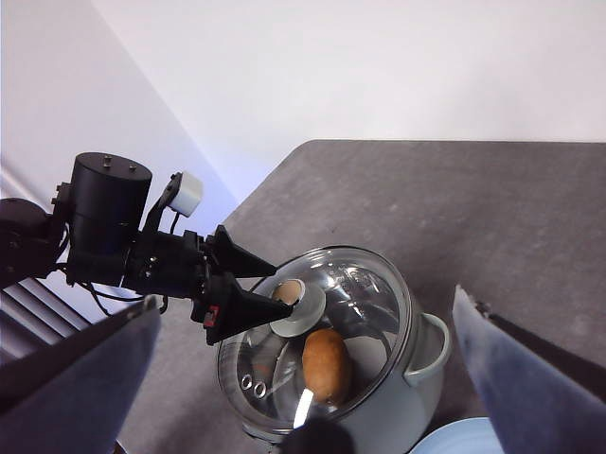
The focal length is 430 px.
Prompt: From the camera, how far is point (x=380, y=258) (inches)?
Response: ~20.0 in

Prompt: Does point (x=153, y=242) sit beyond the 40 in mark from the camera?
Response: no

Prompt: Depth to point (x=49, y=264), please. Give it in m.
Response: ~0.366 m

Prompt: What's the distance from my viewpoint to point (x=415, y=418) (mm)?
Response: ~441 mm

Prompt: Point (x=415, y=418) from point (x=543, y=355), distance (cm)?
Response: ~39.0 cm

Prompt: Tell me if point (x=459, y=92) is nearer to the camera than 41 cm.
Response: no

